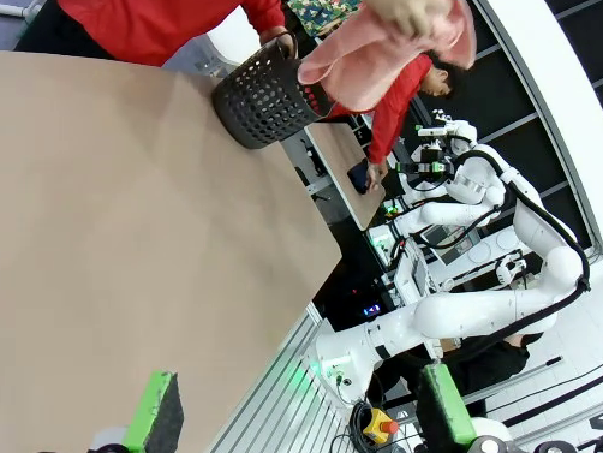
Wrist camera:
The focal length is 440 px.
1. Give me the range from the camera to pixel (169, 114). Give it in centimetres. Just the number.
77.9
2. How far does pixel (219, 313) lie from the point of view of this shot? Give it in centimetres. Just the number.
63.6
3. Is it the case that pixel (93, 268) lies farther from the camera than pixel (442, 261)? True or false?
false
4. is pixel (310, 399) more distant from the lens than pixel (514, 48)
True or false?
false
